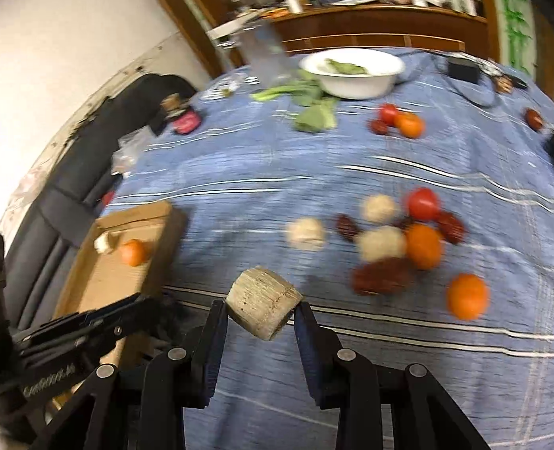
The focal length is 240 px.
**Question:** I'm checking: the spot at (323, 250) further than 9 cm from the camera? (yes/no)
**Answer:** yes

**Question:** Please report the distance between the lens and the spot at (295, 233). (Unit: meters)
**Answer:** It's roughly 0.202 m from the lens.

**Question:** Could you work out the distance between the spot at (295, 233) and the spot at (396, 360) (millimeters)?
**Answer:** Somewhere around 129 mm.

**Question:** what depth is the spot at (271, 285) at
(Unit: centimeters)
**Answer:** Depth: 11.5 cm.

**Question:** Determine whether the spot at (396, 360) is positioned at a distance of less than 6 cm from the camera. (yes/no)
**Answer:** no

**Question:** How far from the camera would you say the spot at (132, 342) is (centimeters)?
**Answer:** Somewhere near 19.0 cm.

